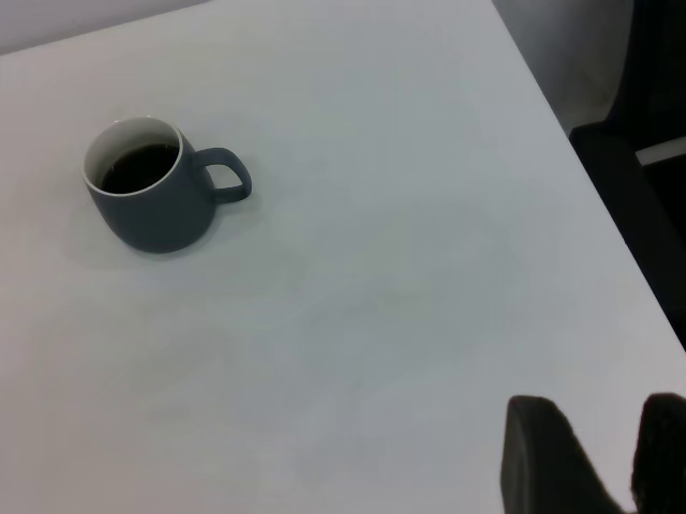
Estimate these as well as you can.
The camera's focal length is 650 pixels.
Q1. Hey, how wide's the grey cup in centimetres?
A1. 11.4

